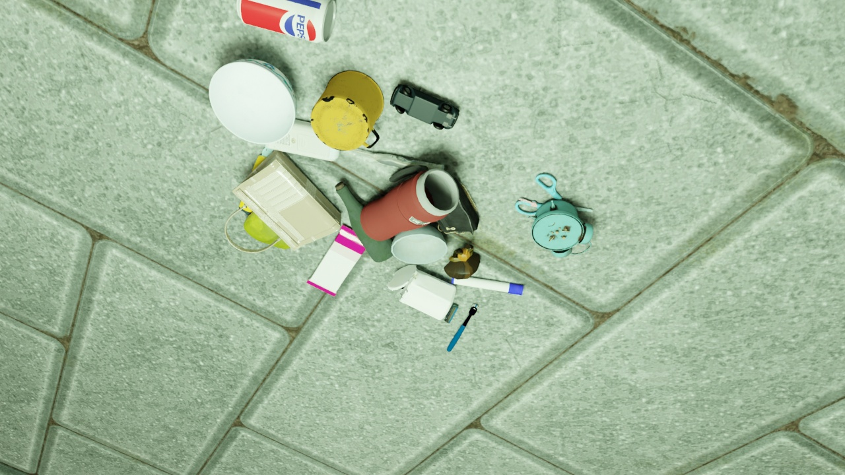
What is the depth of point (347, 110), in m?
0.938
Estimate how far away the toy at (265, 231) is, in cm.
120.7
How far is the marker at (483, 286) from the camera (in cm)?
121.4
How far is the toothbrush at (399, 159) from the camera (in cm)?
106.7
